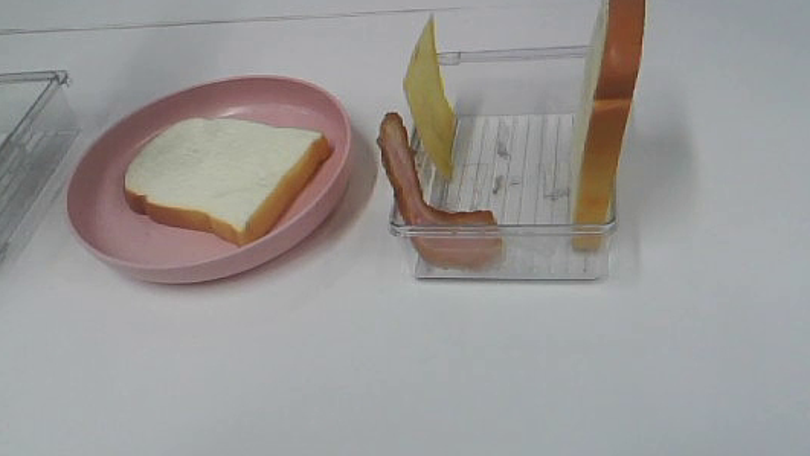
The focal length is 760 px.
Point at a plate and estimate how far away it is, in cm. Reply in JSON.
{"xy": [148, 250], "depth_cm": 52.4}
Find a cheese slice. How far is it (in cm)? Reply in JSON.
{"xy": [433, 115], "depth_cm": 53.0}
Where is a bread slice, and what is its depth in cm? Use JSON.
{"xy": [220, 176], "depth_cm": 53.0}
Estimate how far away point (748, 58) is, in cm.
59.4
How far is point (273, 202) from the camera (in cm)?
51.9
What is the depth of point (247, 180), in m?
0.52
